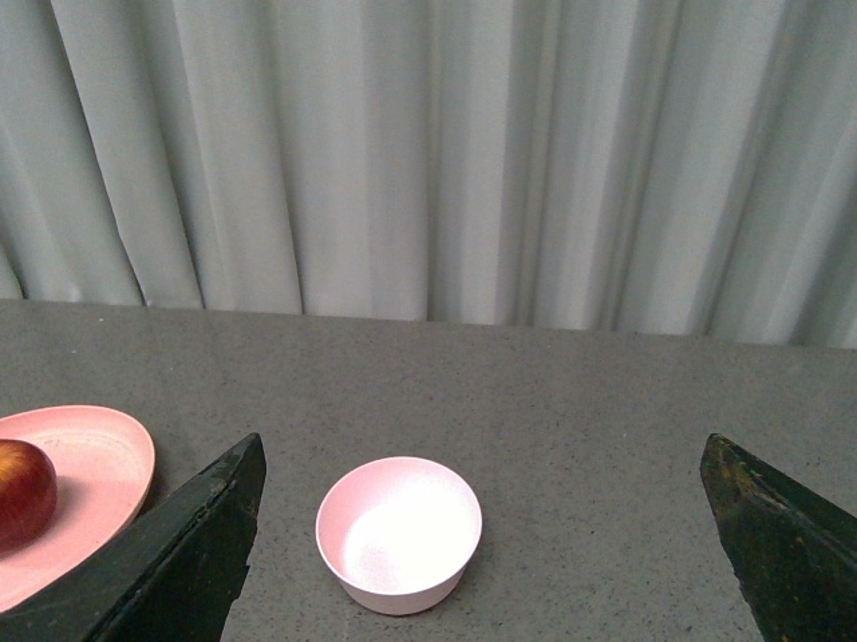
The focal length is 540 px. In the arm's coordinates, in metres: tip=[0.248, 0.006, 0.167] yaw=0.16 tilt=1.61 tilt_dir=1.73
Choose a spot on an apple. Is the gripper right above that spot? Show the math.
Apple: pixel (28, 475)
Where the gripper would land: below the picture
Error right in the picture ≈ -0.311 m
Error up in the picture ≈ 0.215 m
Picture right, in the arm's axes = (cos(yaw), sin(yaw)) = (cos(0.16), sin(0.16)) = (0.987, 0.159)
Picture up, in the arm's axes = (-sin(yaw), cos(yaw)) = (-0.159, 0.987)
Move = error right × picture right + error up × picture up = -0.311 × (0.987, 0.159) + 0.215 × (-0.159, 0.987) = (-0.341, 0.163) m
Target = tip + move = (0.248, 0.006) + (-0.341, 0.163) = (-0.093, 0.169) m
Length of the move = √((-0.341)² + 0.163²) = 0.378 m
Lined up (within 0.02 m)? 0.378 ≥ 0.02, so no
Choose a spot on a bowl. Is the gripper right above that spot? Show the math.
Bowl: pixel (399, 520)
Where the gripper would land: below the picture
Error right in the picture ≈ -0.039 m
Error up in the picture ≈ 0.231 m
Picture right, in the arm's axes = (cos(yaw), sin(yaw)) = (cos(0.16), sin(0.16)) = (0.987, 0.159)
Picture up, in the arm's axes = (-sin(yaw), cos(yaw)) = (-0.159, 0.987)
Move = error right × picture right + error up × picture up = -0.039 × (0.987, 0.159) + 0.231 × (-0.159, 0.987) = (-0.075, 0.222) m
Target = tip + move = (0.248, 0.006) + (-0.075, 0.222) = (0.173, 0.228) m
Length of the move = √((-0.075)² + 0.222²) = 0.234 m
Lined up (within 0.02 m)? 0.234 ≥ 0.02, so no
